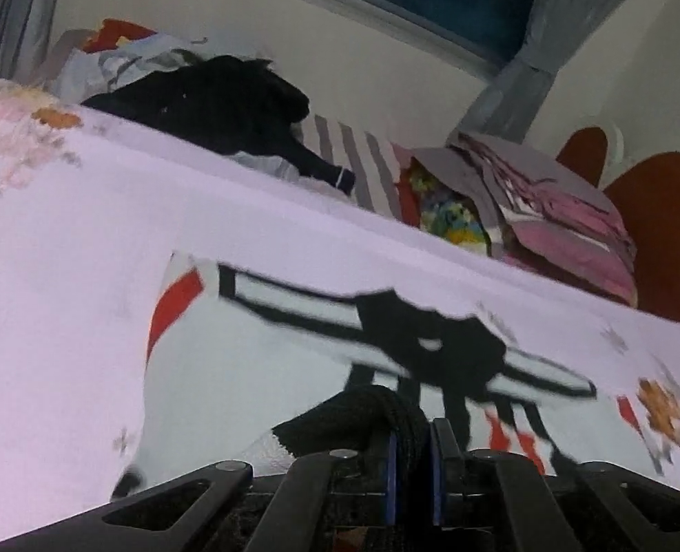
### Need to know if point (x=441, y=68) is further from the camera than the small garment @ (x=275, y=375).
Yes.

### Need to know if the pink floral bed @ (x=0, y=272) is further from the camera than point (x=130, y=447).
Yes.

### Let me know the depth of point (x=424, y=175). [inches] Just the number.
60.7

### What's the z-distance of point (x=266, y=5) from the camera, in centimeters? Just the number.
165.5

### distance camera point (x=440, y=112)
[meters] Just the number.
1.957

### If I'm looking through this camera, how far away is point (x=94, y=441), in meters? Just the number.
0.236

